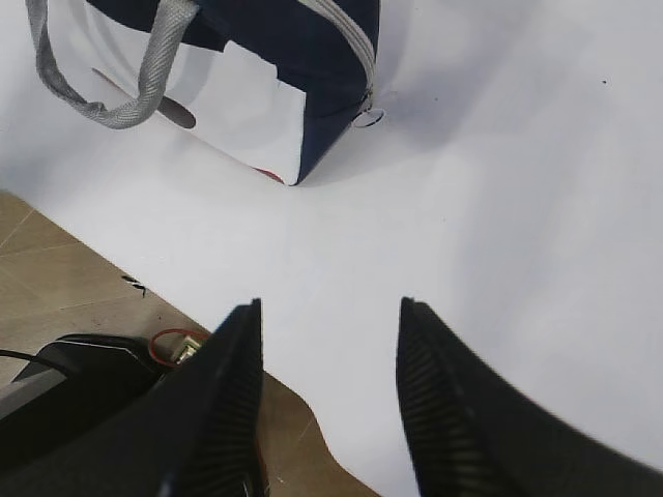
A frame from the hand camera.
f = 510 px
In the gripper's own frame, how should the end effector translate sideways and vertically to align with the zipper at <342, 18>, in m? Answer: The in-plane displacement from the gripper axis to the zipper at <342, 18> amounts to 0.013 m right and 0.062 m up.
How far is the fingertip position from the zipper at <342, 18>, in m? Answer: That's about 0.243 m.
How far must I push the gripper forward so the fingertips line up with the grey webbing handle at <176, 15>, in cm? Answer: 20.8 cm more.
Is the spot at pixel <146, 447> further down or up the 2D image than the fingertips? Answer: The spot at pixel <146, 447> is further down in the 2D image.
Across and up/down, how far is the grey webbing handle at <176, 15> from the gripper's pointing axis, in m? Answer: The sideways and vertical offset from the gripper's axis to the grey webbing handle at <176, 15> is 0.079 m left and 0.064 m up.
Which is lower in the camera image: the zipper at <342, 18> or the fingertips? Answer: The fingertips are lower in the camera image.
